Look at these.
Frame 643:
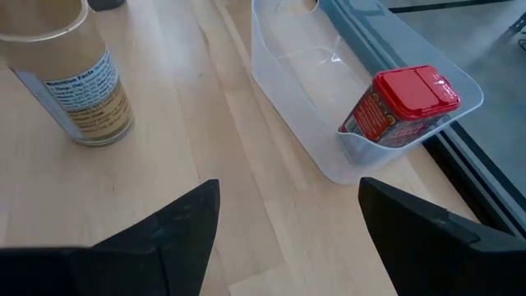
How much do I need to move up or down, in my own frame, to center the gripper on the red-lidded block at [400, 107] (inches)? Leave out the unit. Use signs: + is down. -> -0.5
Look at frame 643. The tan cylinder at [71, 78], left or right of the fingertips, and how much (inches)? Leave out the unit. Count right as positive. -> -5.3
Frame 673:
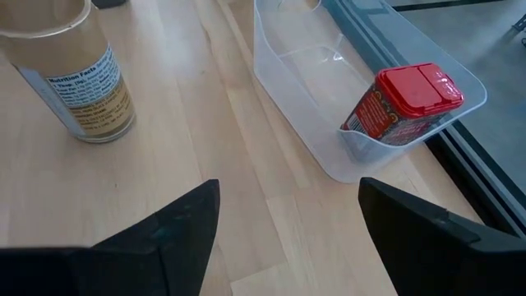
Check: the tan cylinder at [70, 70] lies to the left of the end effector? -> Yes.
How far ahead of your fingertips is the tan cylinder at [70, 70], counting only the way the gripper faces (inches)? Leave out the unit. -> 3.1
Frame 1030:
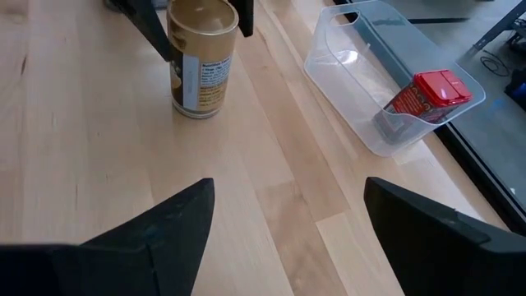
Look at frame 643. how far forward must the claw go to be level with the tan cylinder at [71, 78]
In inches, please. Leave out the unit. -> 3.1
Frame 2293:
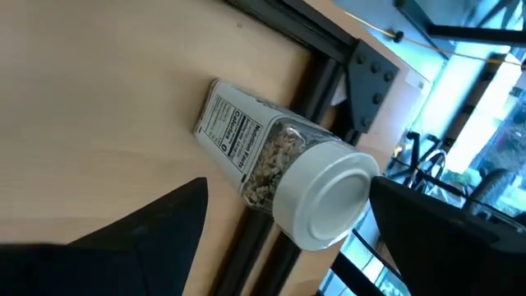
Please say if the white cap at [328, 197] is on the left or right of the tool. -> right
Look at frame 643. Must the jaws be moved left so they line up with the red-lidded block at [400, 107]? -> No.
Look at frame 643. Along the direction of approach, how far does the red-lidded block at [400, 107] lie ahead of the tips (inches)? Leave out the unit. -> 4.1
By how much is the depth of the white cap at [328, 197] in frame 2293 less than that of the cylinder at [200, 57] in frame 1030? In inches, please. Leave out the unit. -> 4.6
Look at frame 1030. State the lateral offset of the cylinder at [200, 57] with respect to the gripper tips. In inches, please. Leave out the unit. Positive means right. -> -2.5
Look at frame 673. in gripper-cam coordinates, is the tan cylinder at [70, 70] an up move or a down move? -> up
